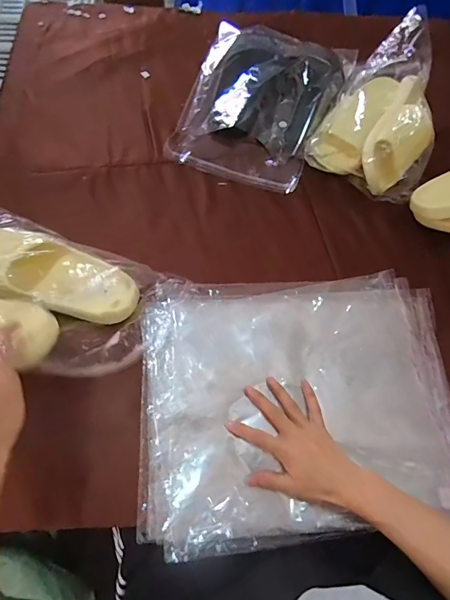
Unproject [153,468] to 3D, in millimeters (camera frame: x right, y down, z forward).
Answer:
(-90, 212, 489)

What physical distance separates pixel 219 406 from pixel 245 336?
10.5 centimetres

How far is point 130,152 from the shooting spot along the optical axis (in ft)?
2.27

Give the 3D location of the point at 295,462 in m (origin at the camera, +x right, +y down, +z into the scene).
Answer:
(0.087, 0.202, 0.485)

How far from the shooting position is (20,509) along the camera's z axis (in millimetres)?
482

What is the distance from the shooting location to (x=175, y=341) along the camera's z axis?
54.9 cm

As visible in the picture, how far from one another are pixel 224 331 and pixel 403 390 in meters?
0.27

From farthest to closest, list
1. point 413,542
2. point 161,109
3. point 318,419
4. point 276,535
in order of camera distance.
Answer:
point 161,109 > point 318,419 > point 276,535 > point 413,542

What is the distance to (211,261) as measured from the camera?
61.8cm

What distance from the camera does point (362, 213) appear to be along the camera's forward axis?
670 mm

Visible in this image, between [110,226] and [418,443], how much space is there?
548 mm

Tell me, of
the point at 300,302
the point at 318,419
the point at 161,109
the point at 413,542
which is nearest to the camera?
the point at 413,542

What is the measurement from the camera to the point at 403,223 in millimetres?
661

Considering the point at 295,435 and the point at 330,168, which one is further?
the point at 330,168

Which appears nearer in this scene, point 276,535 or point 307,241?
point 276,535

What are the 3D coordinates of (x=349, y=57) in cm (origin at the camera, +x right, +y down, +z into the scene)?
(25.8, -50.3, 80.6)

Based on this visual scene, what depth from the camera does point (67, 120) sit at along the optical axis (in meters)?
0.73

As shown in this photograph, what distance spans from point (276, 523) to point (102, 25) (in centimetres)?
98.1

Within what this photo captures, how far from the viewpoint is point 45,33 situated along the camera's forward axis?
0.80 metres

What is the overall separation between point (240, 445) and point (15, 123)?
684 mm

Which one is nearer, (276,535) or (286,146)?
(276,535)

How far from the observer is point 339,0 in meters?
1.14

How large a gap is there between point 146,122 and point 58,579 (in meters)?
0.75
